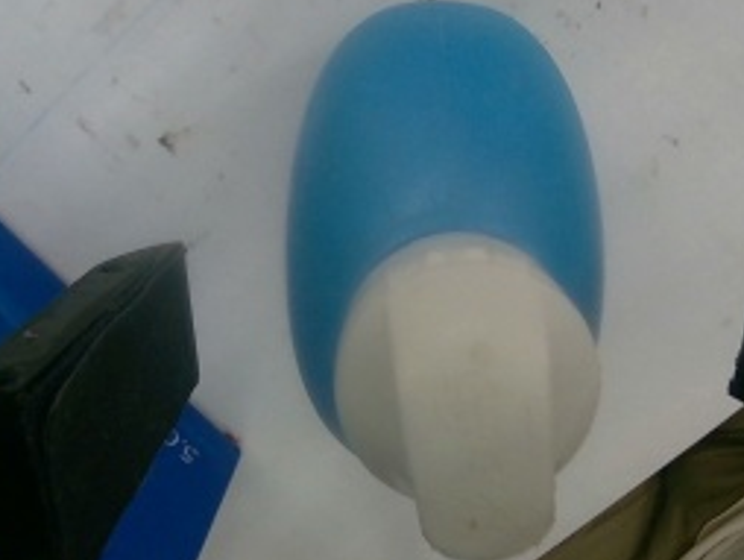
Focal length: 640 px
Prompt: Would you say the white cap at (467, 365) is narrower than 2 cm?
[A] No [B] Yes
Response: A

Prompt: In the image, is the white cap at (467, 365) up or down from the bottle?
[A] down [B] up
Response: A

